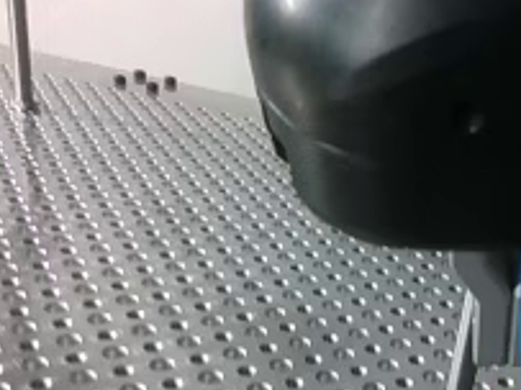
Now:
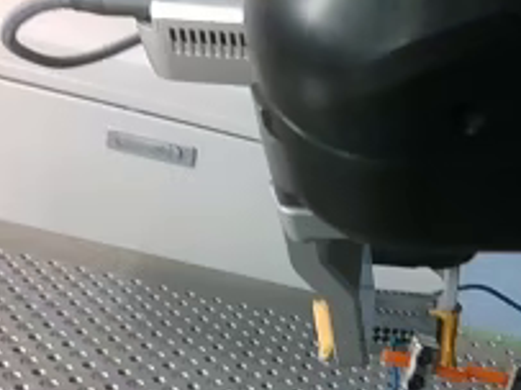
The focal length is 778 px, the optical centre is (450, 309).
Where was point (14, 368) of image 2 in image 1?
[204, 186]
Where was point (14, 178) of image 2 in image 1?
[235, 85]
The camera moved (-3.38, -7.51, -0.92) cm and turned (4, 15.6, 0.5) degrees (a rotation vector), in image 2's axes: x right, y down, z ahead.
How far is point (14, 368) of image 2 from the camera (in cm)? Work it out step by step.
In image 1: (204, 186)
Lens distortion: small
Without the rotation = (204, 186) rotated by (-4, -15.6, -0.5) degrees = (-55, 232)
Shift in y = 232 - 368 = -136 px
Pixels from centre = 232 - 309 = -77 px
Depth = (focal length * move down - pixels from centre * move ahead) / shift = (778 * (-7.51) - (-77) * (-0.92)) / (-136) = (-5842.78 - 70.84) / (-136) = -5913.62 / (-136) = 43.5 cm
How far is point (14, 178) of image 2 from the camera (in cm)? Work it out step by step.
In image 1: (235, 85)
Lens distortion: small
Without the rotation = (235, 85) rotated by (-4, -15.6, -0.5) degrees = (-14, 122)
Shift in y = 122 - 178 = -56 px
Pixels from centre = 122 - 309 = -187 px
Depth = (focal length * move down - pixels from centre * move ahead) / shift = (778 * (-7.51) - (-187) * (-0.92)) / (-56) = (-5842.78 - 172.04) / (-56) = -6014.82 / (-56) = 107.4 cm
